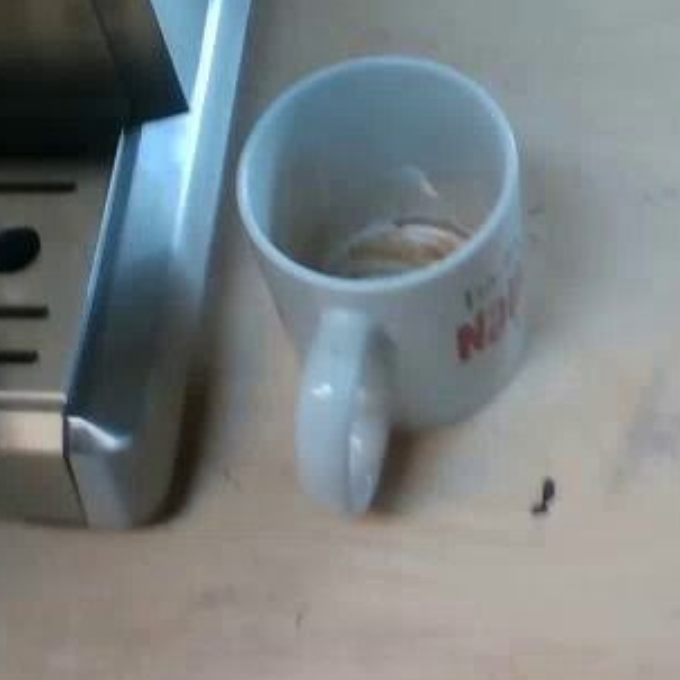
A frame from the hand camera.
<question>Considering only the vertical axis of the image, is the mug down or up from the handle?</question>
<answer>up</answer>
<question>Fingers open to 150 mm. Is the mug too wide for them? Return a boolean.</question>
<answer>false</answer>
